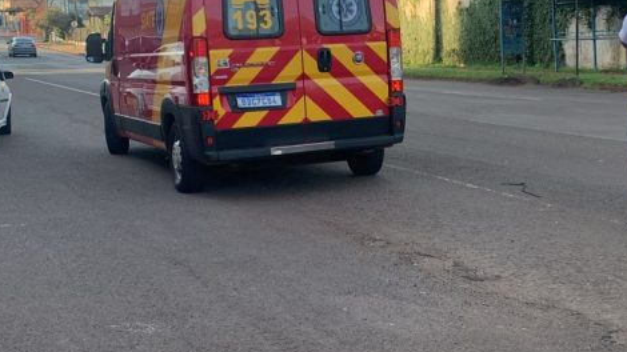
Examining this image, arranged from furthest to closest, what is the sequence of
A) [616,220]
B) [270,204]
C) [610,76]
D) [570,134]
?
1. [610,76]
2. [570,134]
3. [270,204]
4. [616,220]

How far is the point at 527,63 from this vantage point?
33.7m

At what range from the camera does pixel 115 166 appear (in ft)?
42.9

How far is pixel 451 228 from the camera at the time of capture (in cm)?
828

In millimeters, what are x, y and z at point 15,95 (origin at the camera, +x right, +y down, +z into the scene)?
(-7755, -2142, 29057)

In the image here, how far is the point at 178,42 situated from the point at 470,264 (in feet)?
14.4

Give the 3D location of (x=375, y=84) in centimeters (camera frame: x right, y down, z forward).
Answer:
(61, -89, 1037)

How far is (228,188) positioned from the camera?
35.6 ft

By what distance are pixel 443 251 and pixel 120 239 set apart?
99.4 inches

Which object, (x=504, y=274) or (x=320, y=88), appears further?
(x=320, y=88)

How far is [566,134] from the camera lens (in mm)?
14811

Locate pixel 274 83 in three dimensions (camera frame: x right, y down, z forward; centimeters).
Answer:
(-36, -87, 1008)

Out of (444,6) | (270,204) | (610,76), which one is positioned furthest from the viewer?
(444,6)

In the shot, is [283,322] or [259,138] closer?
[283,322]

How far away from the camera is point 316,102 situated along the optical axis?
1017cm

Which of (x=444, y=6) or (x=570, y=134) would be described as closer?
(x=570, y=134)

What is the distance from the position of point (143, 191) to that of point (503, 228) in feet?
13.7

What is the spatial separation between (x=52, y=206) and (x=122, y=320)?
169 inches

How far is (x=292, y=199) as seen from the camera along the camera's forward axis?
1004 centimetres

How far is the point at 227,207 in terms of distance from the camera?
9.71 metres

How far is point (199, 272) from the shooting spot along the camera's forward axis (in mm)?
7126

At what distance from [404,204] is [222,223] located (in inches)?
64.8

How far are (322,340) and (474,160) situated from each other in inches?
278
